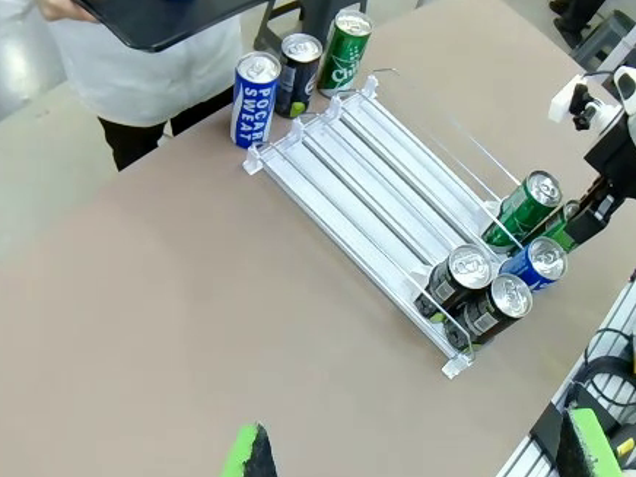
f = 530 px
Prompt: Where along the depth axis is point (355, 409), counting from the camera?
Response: In this image, the depth of point (355, 409) is roughly 571 millimetres.

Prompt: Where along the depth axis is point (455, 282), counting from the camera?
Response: In this image, the depth of point (455, 282) is roughly 526 millimetres.

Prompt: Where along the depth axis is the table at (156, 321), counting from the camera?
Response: In this image, the depth of the table at (156, 321) is roughly 574 millimetres.

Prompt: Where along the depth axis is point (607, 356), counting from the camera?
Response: In this image, the depth of point (607, 356) is roughly 826 millimetres.

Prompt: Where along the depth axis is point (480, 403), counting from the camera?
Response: In this image, the depth of point (480, 403) is roughly 600 millimetres.

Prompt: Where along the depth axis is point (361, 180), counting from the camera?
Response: In this image, the depth of point (361, 180) is roughly 704 millimetres.

